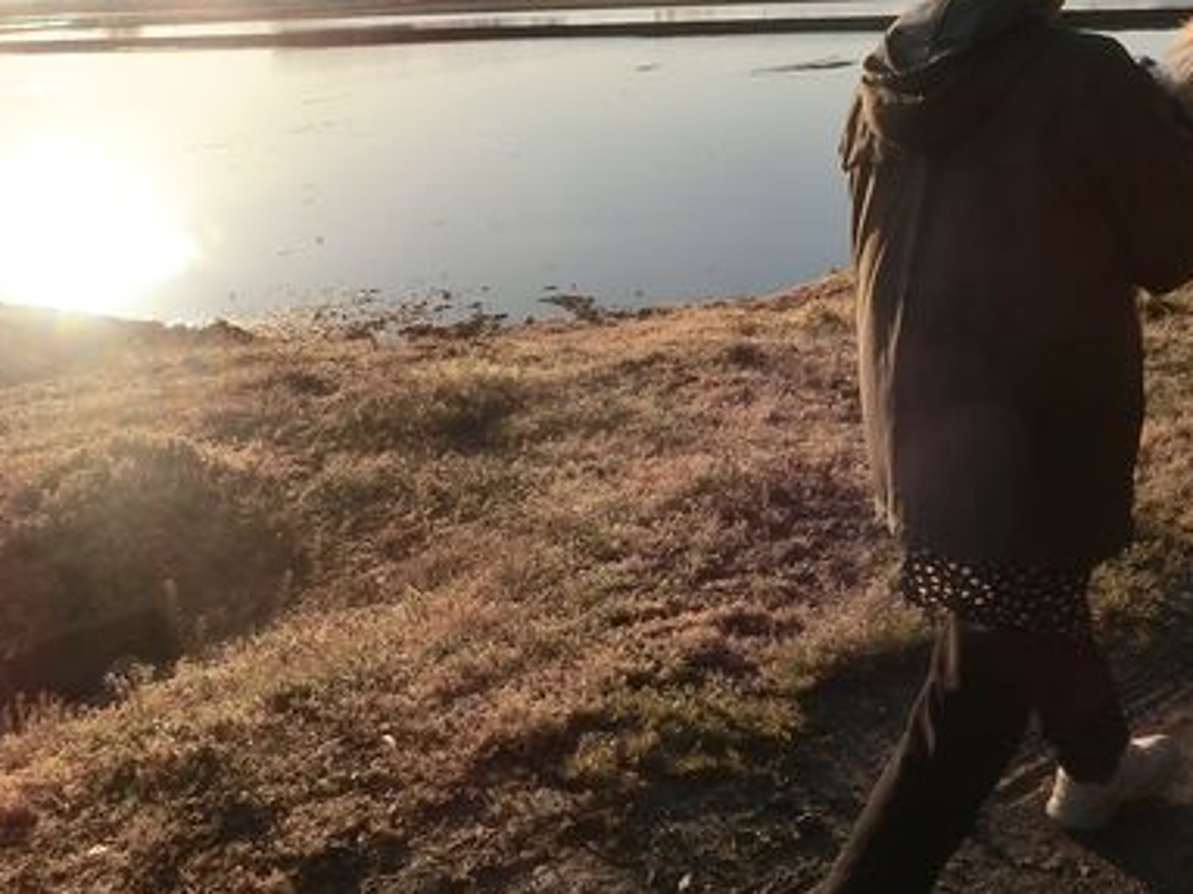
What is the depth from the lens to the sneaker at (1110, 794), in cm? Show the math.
Edge pixels: (1044, 811), (1178, 759)
Physical size across the line of sight ≈ 24.2 cm
Size in the image = sqrt((1178 - 1044)^2 + (811 - 759)^2) = 144 px
Focal length ≈ 1350 px
Depth = focal length * physical size / size in the image = 1350 * 24.2 / 144 = 226.9 cm
